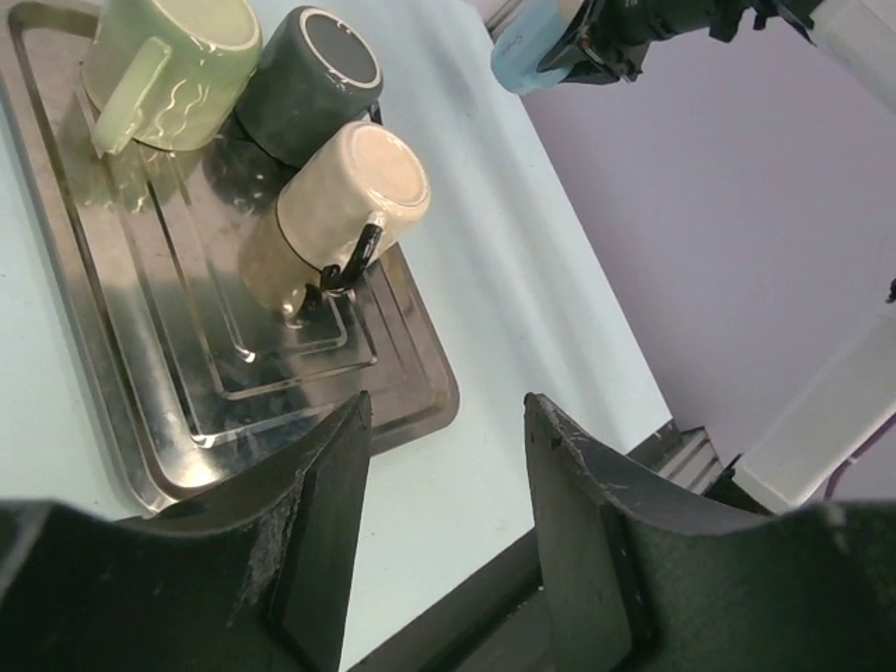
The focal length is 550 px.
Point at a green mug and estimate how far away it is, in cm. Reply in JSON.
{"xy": [170, 63], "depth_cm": 31.1}
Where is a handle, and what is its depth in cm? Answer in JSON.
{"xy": [119, 119], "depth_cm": 30.9}
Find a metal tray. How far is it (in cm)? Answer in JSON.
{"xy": [206, 384], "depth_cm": 32.5}
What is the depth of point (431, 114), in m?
0.636
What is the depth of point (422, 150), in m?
0.590
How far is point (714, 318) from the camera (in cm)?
77.6
